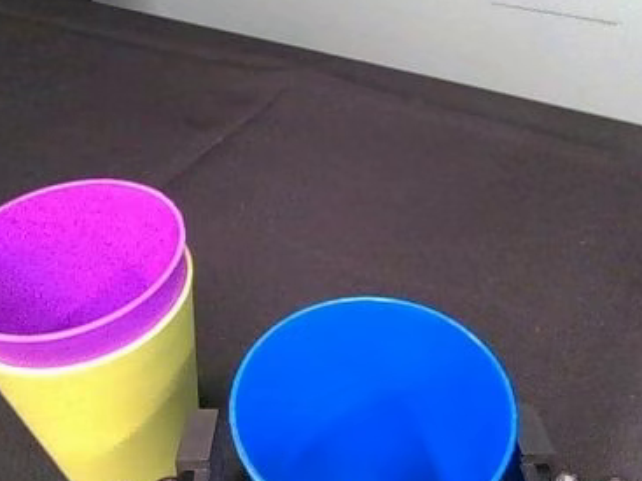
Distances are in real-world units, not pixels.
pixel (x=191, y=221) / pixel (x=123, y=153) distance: 8 centimetres.
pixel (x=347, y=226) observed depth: 33 centimetres.
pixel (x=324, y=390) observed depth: 19 centimetres.
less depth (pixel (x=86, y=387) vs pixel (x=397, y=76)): Pixel (x=86, y=387).
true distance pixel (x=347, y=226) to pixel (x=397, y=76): 16 centimetres.
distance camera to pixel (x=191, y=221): 34 centimetres.
